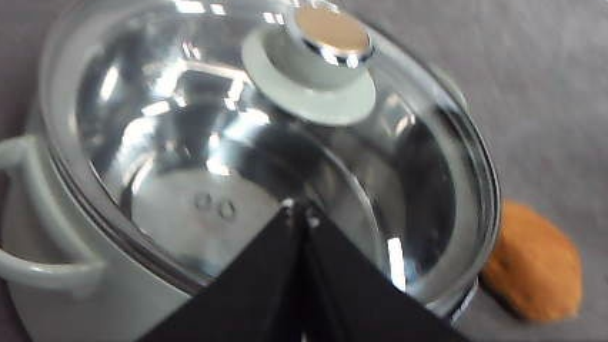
To line up with the lid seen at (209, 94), the gripper must shift left.
In camera coordinates, the lid has a depth of 40.2 cm.
